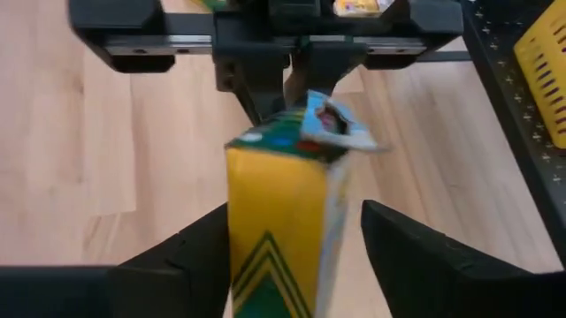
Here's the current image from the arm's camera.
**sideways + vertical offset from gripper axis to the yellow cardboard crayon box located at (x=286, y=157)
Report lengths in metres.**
left 0.009; up 0.031

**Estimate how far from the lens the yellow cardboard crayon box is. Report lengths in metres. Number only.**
0.071

